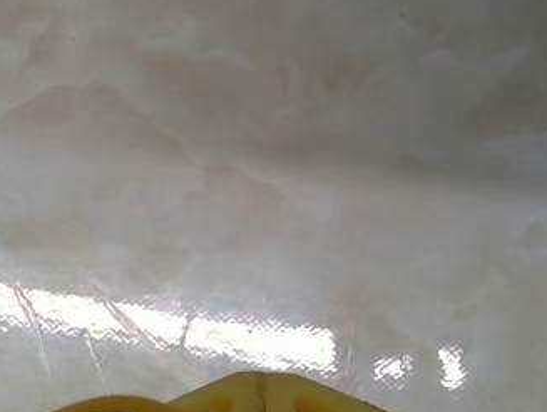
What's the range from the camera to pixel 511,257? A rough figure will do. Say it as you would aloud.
Fifteen centimetres
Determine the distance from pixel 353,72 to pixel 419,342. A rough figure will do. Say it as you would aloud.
Six centimetres
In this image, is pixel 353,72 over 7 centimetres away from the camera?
Yes
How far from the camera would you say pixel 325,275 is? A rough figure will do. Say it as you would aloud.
Fifteen centimetres
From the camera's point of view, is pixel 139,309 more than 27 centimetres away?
No
